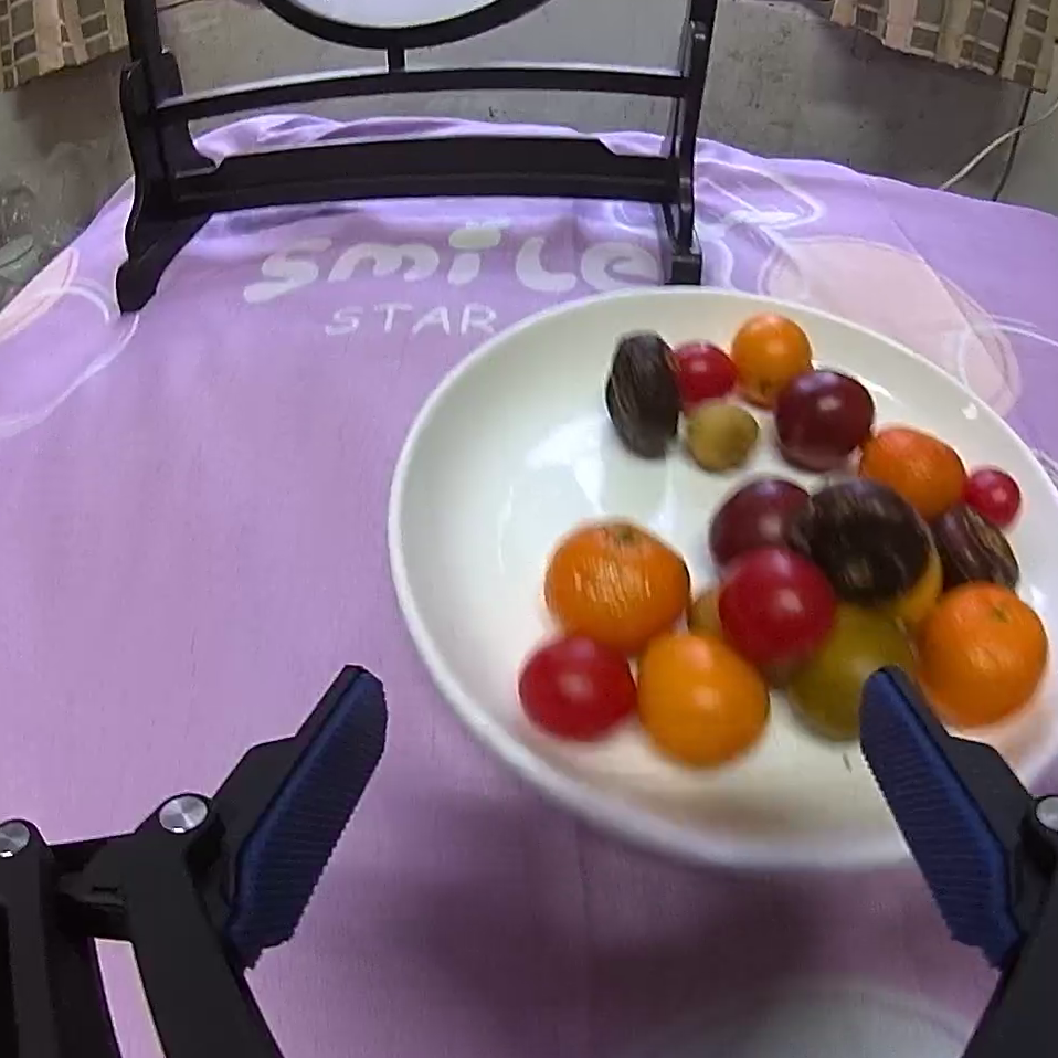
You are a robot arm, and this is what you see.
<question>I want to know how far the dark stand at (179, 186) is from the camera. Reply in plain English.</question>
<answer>The dark stand at (179, 186) sits about 13.7 inches away.</answer>
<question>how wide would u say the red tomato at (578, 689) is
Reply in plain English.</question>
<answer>I'd estimate 1.2 inches.</answer>
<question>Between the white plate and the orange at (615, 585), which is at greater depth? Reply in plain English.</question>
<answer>The white plate, it's more distant.</answer>
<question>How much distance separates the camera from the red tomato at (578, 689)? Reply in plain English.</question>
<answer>It's roughly 6.7 inches from the lens.</answer>
